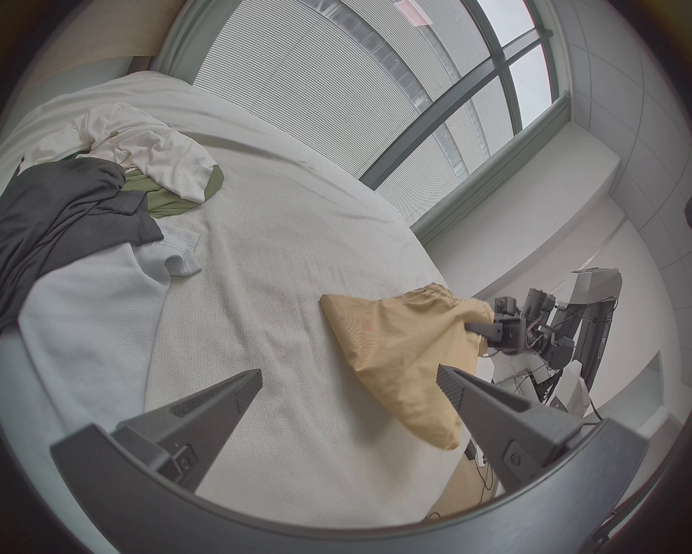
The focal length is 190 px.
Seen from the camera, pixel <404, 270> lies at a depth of 65 cm.
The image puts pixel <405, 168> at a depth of 131 cm.
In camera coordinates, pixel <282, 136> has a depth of 69 cm.
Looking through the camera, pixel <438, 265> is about 197 cm away.
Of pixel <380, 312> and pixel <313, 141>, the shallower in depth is pixel <380, 312>.
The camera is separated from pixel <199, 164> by 23 cm.
